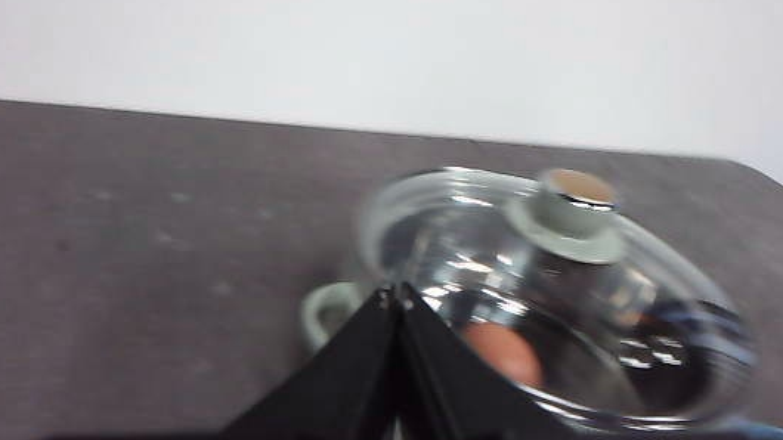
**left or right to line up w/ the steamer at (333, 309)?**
left

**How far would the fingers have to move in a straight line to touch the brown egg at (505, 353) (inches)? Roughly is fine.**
12

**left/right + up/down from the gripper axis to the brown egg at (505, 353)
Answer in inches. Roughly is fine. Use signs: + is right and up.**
[3, -7]

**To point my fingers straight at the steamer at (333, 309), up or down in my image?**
down

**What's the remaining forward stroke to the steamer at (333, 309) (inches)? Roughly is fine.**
8

